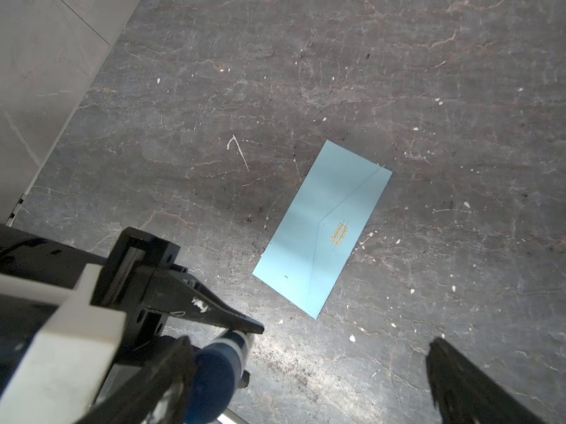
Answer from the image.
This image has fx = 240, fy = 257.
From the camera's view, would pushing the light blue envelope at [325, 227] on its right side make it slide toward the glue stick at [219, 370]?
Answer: yes
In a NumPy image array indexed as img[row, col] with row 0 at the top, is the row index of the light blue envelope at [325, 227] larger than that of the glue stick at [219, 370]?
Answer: no
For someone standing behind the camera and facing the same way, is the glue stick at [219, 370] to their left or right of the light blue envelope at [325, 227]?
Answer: left
